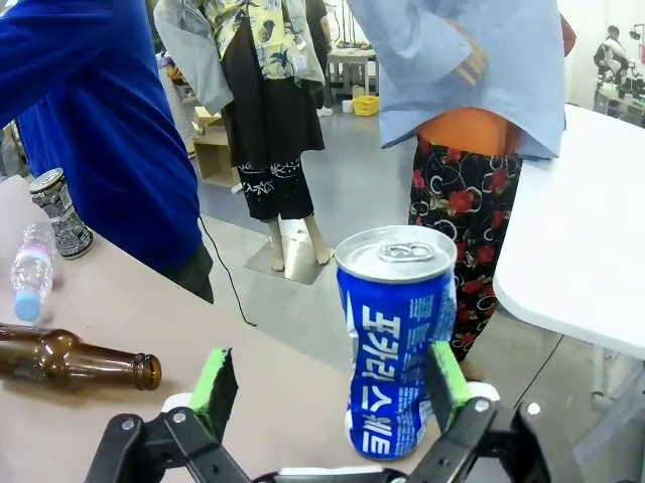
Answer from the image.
**What's the distance between the point at column 536, row 246 and the crushed dark can at pixel column 56, row 214 in millimeters? Roughly is fine. Format: JSON**
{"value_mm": 563}

**how far away is the point at column 371, row 139 from the point at column 84, row 144
I need it in millimeters. Roughly is fine. Format: JSON**
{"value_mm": 3138}

**Which lies at a shorter distance from the camera: the crushed dark can at pixel column 56, row 214 or the point at column 491, row 271? Format: JSON**
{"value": "crushed dark can at pixel column 56, row 214"}

**Compute the depth of the point at column 604, row 109 in camera coordinates. I need it in millimeters. Roughly is fine. Format: JSON**
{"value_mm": 3123}

**Which sits further from the lens, the point at column 484, row 415 or the point at column 536, row 246? Format: JSON**
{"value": "point at column 536, row 246"}

